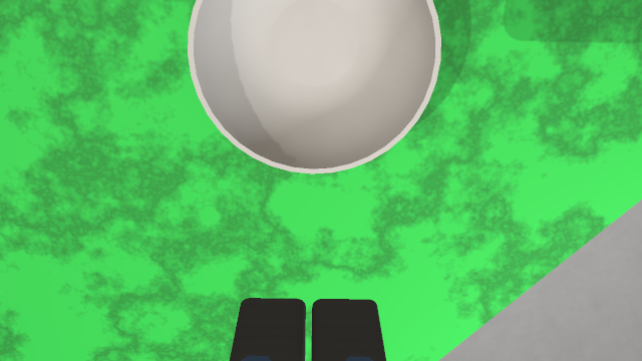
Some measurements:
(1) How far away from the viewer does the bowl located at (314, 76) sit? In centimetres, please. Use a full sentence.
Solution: The bowl located at (314, 76) has a depth from the camera of 34.2 cm.
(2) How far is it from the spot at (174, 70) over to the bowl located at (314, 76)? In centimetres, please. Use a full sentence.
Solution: The actual distance between the spot at (174, 70) and the bowl located at (314, 76) is close to 8.6 cm.
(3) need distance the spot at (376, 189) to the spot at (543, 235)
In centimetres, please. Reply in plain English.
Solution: Straight-line distance, the spot at (376, 189) to the spot at (543, 235): 12.4 cm.
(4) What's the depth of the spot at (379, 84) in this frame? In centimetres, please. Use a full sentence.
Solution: Seen from the camera, the spot at (379, 84) lies at a depth of 33.7 cm.
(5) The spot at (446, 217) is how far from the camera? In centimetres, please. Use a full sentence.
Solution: Relative to the camera, the spot at (446, 217) sits at a depth of 38.7 cm.
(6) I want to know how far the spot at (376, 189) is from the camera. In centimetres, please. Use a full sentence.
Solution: The distance from the camera to the spot at (376, 189) comes out to 37.7 cm.
